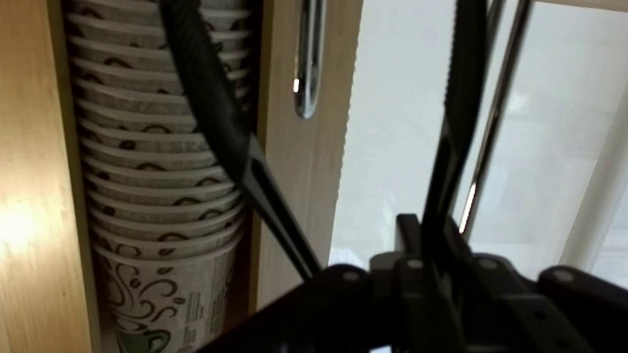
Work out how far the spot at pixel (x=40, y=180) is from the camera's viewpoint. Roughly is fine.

approximately 23 cm

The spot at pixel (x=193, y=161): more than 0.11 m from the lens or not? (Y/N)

Y

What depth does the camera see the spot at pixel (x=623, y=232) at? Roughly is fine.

approximately 69 cm

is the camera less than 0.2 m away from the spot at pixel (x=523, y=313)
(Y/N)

Y

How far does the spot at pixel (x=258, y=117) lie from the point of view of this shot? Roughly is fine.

approximately 24 cm

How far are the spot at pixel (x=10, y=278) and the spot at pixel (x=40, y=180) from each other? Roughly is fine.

approximately 9 cm

